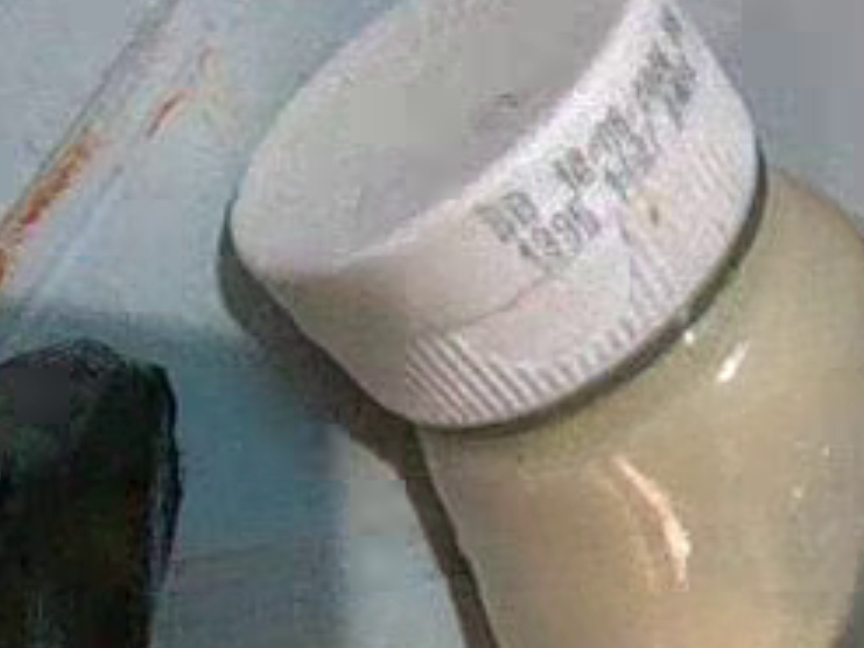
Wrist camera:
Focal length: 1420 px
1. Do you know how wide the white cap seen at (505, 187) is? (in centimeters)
roughly 3.7 cm
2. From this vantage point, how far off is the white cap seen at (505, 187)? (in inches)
roughly 3.9 in
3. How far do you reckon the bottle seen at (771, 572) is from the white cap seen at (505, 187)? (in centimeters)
roughly 4.1 cm
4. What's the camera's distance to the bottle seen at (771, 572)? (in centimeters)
roughly 11.6 cm
